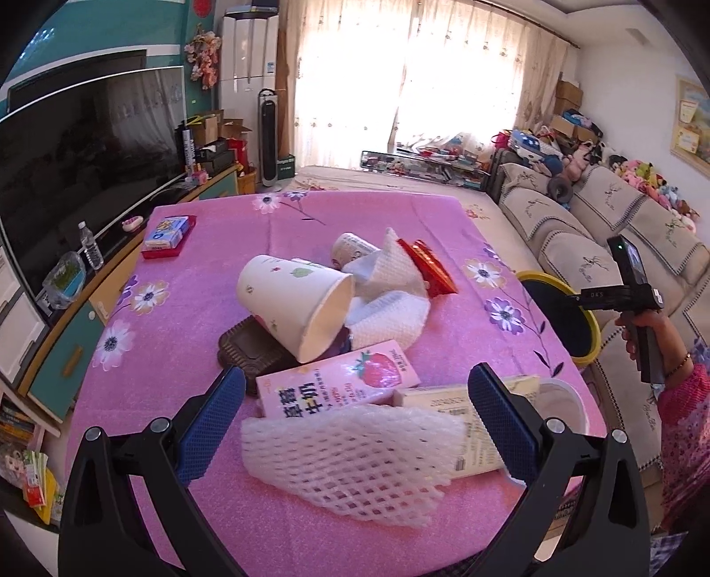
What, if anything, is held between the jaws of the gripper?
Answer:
Nothing
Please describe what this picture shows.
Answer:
An open gripper faces a cloth-covered table strewn with a paper cup, packaging and other litter in a living room, while a person at the right holds a handheld device.
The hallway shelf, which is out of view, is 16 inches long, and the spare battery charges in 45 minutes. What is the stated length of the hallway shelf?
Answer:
The hallway shelf is stated to be 16 inches long.
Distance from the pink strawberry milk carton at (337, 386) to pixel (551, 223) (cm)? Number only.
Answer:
177.9
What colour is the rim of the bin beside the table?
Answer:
Yellow
